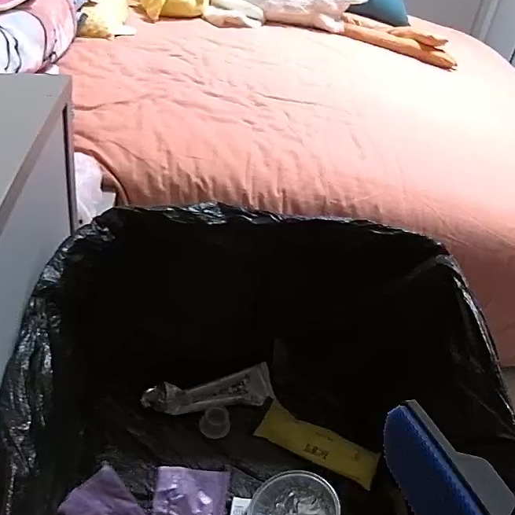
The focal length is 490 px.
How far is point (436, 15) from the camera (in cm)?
252.4
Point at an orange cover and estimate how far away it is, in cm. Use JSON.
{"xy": [307, 114], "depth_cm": 97.5}
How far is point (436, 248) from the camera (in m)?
0.39
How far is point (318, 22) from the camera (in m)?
1.35
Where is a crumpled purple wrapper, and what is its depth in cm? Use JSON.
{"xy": [188, 506], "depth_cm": 37.9}
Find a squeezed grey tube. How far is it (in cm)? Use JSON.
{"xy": [211, 391], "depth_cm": 51.1}
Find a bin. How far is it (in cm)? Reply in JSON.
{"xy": [480, 338], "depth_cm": 33.1}
